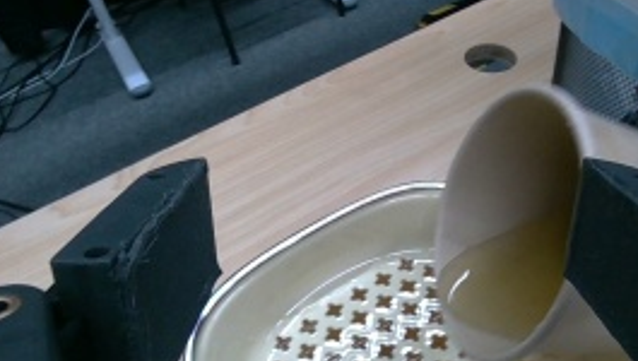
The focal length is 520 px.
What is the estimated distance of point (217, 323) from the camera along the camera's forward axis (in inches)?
7.61

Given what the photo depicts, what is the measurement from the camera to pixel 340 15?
1.89m

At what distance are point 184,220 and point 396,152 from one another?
1.133 ft

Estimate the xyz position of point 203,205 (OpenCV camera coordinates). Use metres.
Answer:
(-0.023, 0.005, 0.107)

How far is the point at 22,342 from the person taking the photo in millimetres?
66

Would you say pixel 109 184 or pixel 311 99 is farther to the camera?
pixel 311 99

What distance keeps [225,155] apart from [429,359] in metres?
0.30

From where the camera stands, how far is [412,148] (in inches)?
16.98

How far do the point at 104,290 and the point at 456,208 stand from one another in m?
0.14

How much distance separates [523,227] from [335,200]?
22.4cm

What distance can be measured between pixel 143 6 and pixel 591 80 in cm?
205.2

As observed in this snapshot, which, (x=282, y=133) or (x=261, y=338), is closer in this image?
(x=261, y=338)

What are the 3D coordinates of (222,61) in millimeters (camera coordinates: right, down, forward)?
(-312, -389, 1776)

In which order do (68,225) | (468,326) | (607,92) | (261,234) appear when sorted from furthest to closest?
(68,225)
(261,234)
(607,92)
(468,326)

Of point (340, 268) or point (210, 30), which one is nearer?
point (340, 268)

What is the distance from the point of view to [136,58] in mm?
1856

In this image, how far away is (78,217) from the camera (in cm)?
42.5

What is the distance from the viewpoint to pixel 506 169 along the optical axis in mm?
183

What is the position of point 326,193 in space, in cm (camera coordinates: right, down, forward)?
(0.6, 1.1, 40.8)

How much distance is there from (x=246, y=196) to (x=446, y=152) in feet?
0.54

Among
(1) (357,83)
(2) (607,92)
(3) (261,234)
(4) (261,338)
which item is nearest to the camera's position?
(4) (261,338)

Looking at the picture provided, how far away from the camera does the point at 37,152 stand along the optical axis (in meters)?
1.57

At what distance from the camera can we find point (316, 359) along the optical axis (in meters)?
0.20
